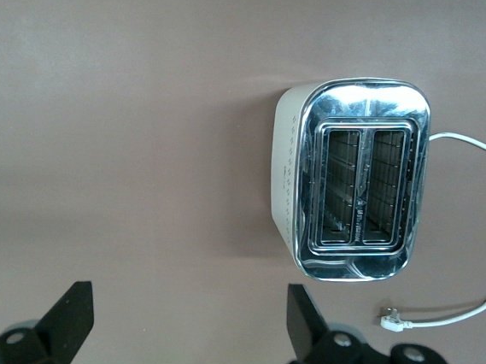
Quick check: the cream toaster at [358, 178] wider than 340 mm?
No
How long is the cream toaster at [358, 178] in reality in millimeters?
245 mm
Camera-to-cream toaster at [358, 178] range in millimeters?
386 mm
